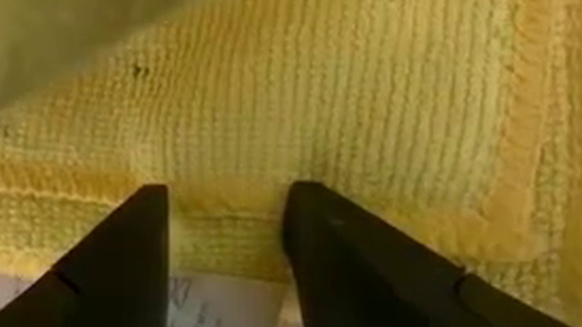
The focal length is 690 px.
Answer this for the image: the spot at [196, 224] closer to the camera than the spot at [158, 243]?
nope

Answer this for the image: the spot at [442, 270] closer to the camera than the spot at [1, 204]?
yep

The spot at [485, 32] — depth?
~105 mm

How far does the camera sit from the spot at [508, 226]?
~106 mm

